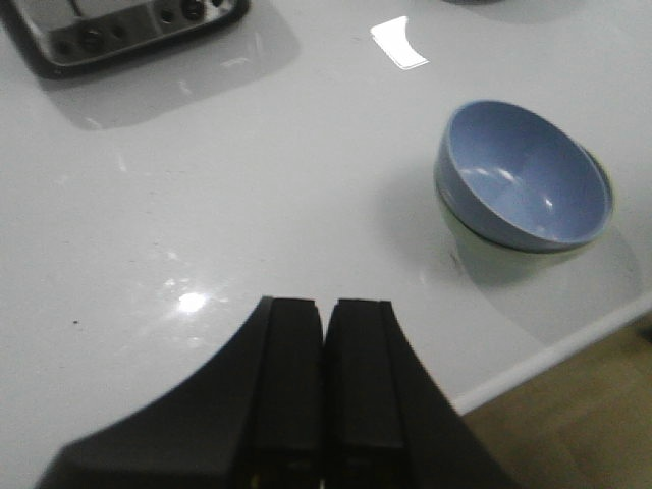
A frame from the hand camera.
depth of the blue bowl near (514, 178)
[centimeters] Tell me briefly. In camera coordinates, the blue bowl near (514, 178) has a depth of 43.2 cm.
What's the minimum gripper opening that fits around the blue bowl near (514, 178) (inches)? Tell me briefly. The breadth of the blue bowl near (514, 178) is about 5.1 in.
